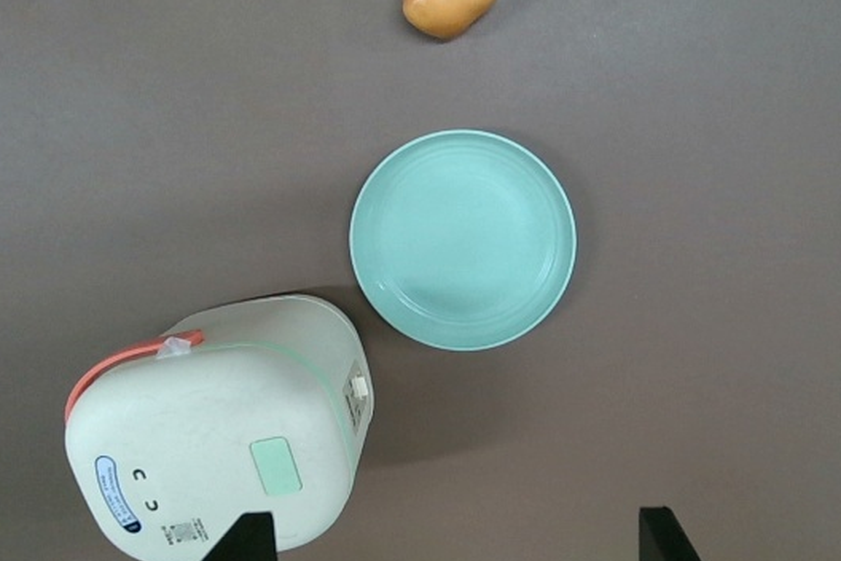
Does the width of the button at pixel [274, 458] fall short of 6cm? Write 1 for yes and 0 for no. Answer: 1
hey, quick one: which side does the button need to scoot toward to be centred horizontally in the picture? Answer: right
